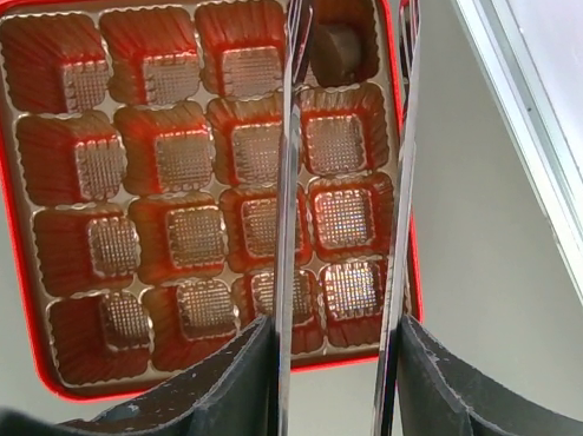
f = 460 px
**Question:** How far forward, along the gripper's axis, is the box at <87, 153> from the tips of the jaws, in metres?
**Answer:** 0.129 m along the approach axis.

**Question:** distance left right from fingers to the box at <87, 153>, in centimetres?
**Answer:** Should be 13.9 cm to the left.

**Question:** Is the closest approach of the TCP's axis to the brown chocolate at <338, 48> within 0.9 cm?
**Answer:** No.

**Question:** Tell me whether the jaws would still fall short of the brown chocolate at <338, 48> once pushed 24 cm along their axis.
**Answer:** No.

